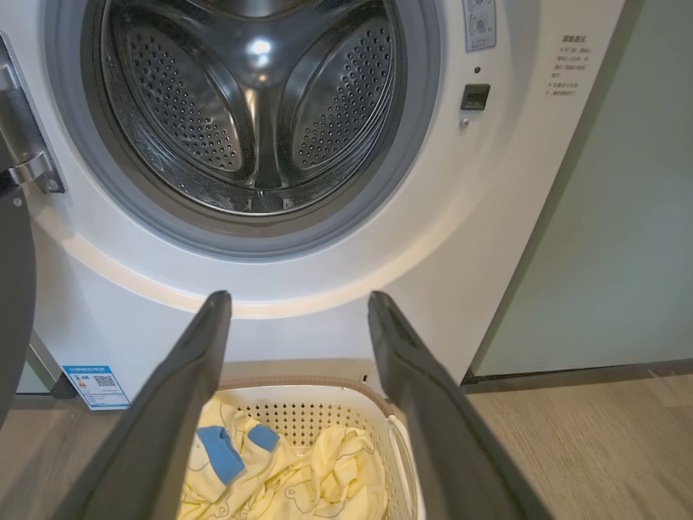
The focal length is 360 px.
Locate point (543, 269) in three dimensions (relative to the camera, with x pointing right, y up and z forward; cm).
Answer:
(23.3, -1.1, 44.9)

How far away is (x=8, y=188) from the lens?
0.258m

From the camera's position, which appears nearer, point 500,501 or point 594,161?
point 500,501

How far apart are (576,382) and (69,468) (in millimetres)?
863

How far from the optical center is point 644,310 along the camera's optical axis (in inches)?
20.90

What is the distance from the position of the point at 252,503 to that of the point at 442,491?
18.25 inches

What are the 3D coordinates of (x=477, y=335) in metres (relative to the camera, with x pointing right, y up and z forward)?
(0.177, -0.104, 0.512)

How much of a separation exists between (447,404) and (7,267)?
0.362m

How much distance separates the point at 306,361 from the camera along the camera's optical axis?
0.502 metres

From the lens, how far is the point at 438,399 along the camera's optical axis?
0.073 metres

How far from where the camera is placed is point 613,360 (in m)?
0.605

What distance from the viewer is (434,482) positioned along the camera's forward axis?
0.218ft

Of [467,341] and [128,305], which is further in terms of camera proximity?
[467,341]

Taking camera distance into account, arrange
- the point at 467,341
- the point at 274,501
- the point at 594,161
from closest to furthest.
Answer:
the point at 594,161
the point at 274,501
the point at 467,341

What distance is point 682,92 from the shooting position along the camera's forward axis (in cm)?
33.2

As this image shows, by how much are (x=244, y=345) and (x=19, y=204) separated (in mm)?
295

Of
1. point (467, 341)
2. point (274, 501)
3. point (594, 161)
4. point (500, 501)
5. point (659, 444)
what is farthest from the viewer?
point (659, 444)

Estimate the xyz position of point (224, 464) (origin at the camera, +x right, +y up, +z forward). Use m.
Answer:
(-0.136, -0.232, 0.386)

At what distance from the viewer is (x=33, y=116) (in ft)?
0.874

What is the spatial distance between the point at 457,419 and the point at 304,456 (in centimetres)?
49.5

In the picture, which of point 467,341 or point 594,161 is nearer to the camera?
point 594,161

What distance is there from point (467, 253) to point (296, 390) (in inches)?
10.95

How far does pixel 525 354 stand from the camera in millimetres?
558
